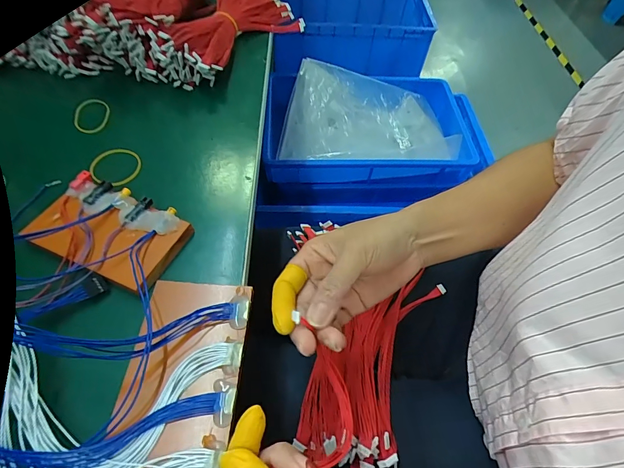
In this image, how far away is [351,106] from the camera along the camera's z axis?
2.725 ft

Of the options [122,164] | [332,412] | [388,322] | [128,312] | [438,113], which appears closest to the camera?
[128,312]

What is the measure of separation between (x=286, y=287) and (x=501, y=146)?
7.037 feet

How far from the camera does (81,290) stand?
27.9 cm

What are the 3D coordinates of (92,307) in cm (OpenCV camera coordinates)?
(-16.7, 5.6, 28.2)

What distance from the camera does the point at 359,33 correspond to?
1141 mm

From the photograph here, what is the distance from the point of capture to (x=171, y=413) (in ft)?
0.752

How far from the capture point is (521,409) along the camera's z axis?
25.1cm

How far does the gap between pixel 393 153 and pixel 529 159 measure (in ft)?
1.213

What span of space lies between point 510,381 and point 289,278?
181 mm

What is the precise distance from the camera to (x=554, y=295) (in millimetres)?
238

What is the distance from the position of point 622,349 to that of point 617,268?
44 millimetres

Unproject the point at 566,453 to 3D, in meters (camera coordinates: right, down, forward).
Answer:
(0.144, 0.124, 0.210)

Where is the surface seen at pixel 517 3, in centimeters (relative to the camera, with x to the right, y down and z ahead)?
(122.6, -137.2, 221.4)

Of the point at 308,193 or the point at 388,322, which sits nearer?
the point at 388,322

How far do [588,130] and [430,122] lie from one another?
1.951 ft

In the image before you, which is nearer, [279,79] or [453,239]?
[453,239]

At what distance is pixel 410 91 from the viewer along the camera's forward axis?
89.0 centimetres

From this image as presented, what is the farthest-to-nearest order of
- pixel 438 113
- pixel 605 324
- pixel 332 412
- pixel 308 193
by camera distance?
pixel 438 113 > pixel 308 193 > pixel 332 412 > pixel 605 324

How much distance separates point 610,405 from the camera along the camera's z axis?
200 mm

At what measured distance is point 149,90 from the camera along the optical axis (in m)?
0.450

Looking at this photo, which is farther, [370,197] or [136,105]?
[370,197]

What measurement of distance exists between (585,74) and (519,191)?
2.536 m
